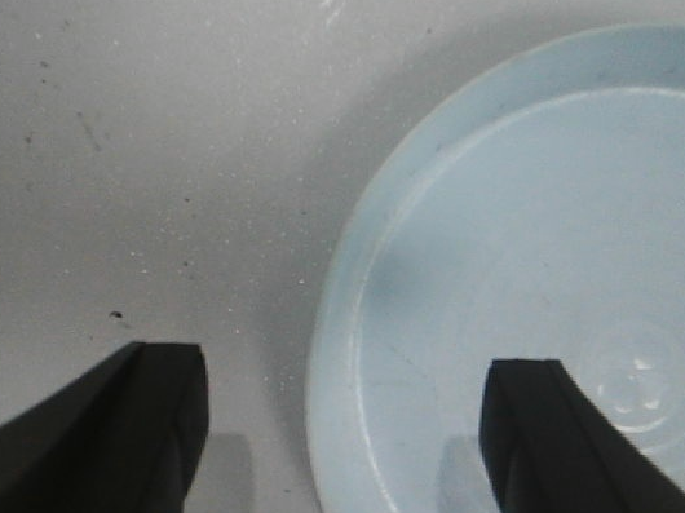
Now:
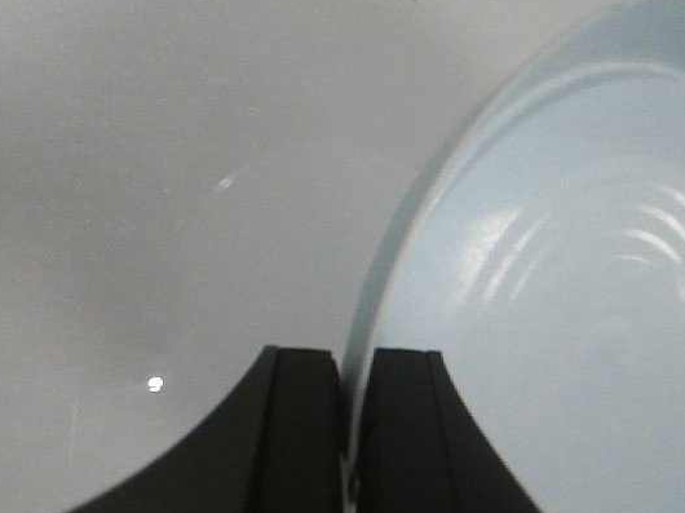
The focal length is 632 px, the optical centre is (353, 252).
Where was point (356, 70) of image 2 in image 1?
out of view
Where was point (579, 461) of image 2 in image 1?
out of view
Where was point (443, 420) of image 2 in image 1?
on the gripper
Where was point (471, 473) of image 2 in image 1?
on the gripper
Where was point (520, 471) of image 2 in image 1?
out of view
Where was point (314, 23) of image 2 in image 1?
out of view
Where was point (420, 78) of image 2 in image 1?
out of view
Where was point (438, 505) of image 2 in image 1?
on the gripper
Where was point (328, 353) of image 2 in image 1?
on the gripper
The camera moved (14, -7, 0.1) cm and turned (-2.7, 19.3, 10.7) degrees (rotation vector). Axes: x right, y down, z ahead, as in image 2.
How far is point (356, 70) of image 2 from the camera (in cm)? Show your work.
Same point in image 1: out of view, so can't triangulate
Depth ≈ 24.6 cm
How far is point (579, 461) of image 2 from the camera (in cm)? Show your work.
Same point in image 1: out of view, so can't triangulate
Depth ≈ 17.1 cm
